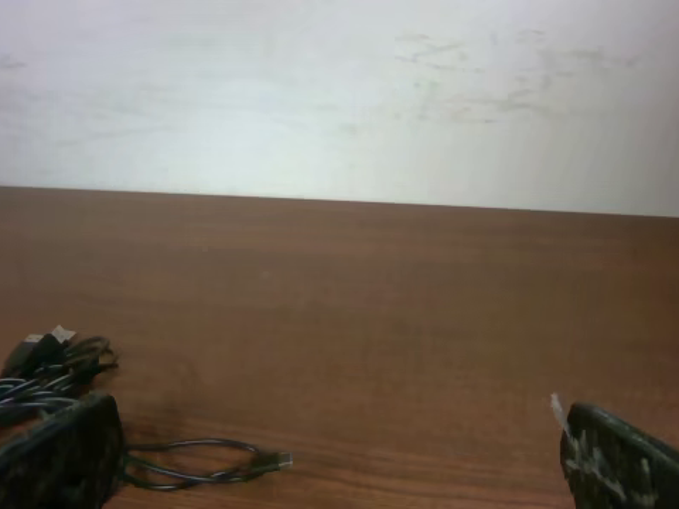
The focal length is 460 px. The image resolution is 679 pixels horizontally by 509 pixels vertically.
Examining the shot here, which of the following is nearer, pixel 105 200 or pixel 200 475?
pixel 200 475

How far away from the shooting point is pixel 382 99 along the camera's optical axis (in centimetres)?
56.6

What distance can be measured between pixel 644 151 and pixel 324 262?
41.3 cm

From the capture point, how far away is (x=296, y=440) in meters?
0.295

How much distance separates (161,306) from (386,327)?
0.208 m

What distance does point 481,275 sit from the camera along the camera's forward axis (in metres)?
0.466

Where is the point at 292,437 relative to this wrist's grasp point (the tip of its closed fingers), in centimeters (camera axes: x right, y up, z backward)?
(-3.2, -8.4, -20.2)

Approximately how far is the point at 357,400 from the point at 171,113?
47.4cm

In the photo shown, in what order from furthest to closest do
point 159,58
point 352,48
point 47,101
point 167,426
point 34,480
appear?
point 47,101 → point 159,58 → point 352,48 → point 167,426 → point 34,480

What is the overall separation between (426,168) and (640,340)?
0.321 meters

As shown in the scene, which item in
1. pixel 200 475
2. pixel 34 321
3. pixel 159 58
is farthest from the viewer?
pixel 159 58

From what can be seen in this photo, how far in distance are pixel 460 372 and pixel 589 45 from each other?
0.405m

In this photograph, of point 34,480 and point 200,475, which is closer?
point 34,480

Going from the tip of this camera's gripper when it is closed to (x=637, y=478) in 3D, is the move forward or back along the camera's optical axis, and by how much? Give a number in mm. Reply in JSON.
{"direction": "back", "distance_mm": 24}

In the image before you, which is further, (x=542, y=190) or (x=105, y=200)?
(x=105, y=200)

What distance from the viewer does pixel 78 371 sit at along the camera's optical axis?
1.099 ft

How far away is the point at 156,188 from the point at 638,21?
0.639 m

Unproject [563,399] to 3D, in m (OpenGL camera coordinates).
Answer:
(0.159, -0.103, -0.321)

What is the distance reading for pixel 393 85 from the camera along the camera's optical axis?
55.6 centimetres

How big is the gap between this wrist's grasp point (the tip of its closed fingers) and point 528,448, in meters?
0.241

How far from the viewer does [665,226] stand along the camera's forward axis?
55.9 centimetres

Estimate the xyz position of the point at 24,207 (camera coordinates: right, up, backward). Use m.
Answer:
(-0.436, 0.066, -0.636)

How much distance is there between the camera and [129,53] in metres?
0.582

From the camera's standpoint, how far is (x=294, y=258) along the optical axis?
19.70 inches

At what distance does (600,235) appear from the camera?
539mm

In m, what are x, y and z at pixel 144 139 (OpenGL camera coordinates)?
(-0.269, 0.160, -0.636)

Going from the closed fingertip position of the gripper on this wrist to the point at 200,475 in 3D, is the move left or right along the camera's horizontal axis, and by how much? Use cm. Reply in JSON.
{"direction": "left", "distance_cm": 8.4}
